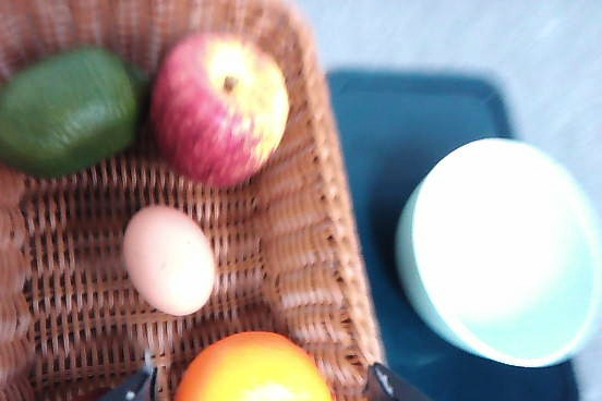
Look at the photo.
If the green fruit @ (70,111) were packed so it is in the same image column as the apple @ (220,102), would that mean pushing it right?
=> Yes
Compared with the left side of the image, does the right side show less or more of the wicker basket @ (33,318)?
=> Less
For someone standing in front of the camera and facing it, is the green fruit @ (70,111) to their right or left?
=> Right
